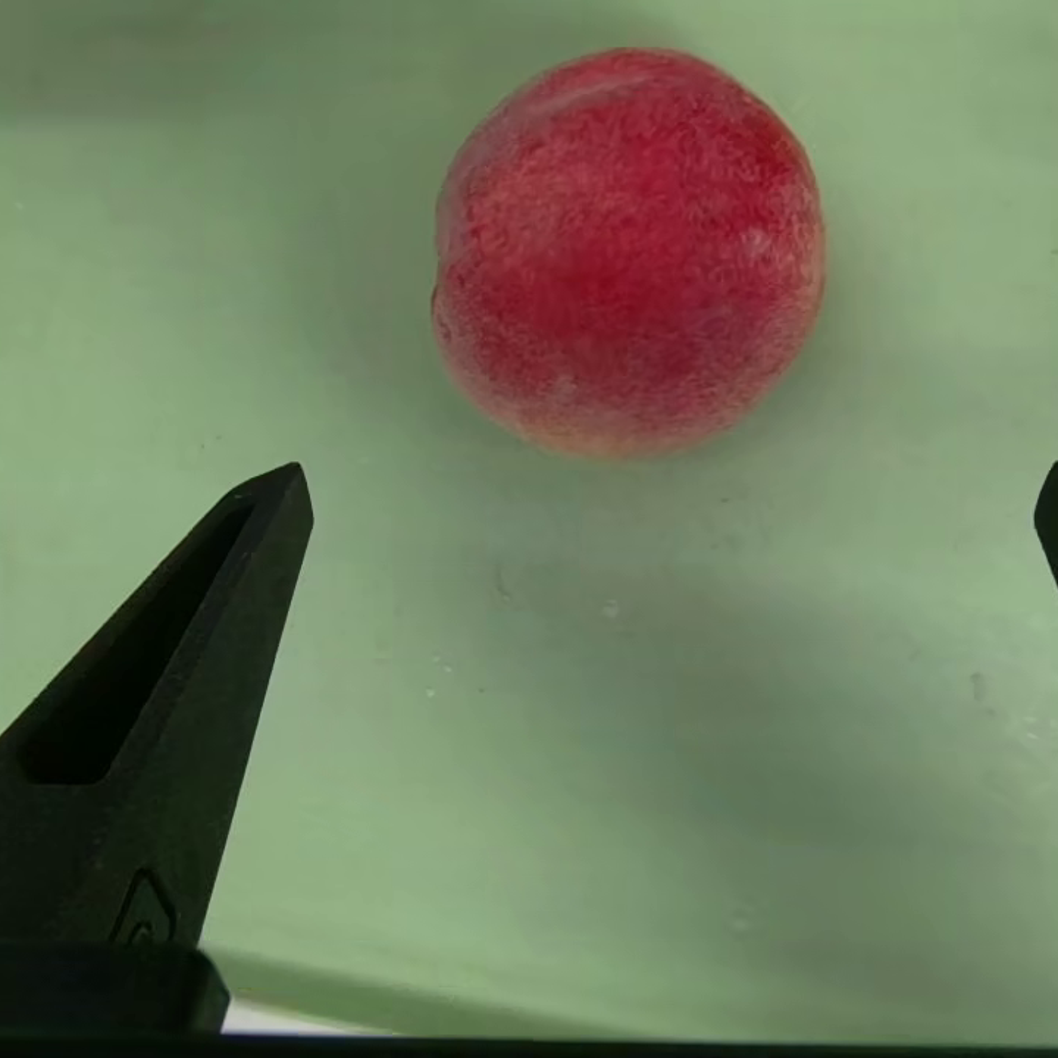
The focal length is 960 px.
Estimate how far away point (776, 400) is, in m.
0.210
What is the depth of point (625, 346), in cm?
14.8
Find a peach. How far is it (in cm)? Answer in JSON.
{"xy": [629, 207], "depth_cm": 14.0}
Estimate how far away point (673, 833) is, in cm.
23.4
